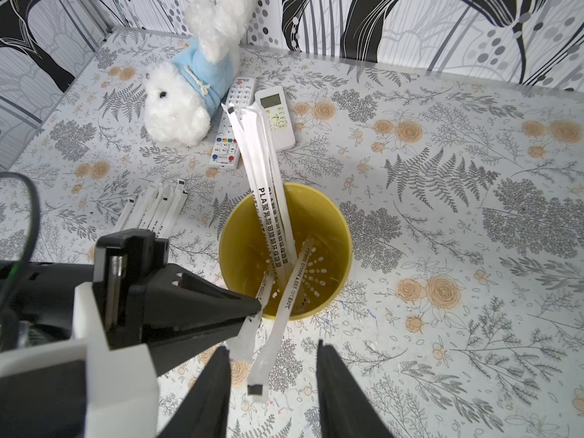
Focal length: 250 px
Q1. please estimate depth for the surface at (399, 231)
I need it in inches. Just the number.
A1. 14.3

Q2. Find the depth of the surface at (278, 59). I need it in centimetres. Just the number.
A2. 50.2

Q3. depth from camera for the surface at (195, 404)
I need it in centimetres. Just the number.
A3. 6.3

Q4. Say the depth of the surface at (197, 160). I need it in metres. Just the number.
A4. 0.438

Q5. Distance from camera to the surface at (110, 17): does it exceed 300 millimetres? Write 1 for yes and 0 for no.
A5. 1

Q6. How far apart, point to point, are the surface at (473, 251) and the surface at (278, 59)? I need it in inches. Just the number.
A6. 18.3

